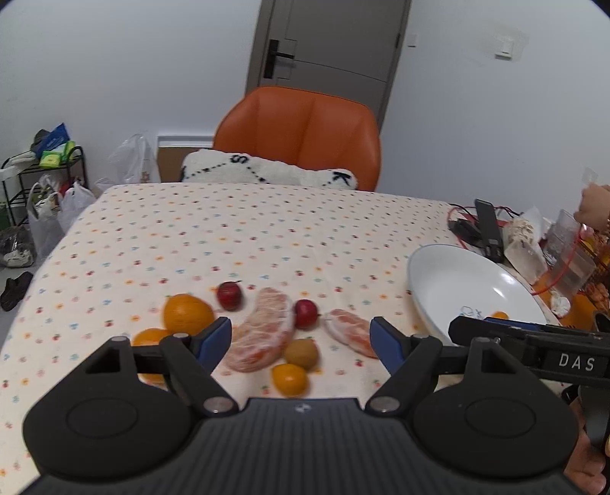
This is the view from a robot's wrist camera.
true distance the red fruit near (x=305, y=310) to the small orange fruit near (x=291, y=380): 0.069 meters
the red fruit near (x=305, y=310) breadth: 0.020 meters
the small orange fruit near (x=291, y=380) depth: 0.184 meters
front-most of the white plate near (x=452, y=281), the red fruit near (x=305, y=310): The red fruit
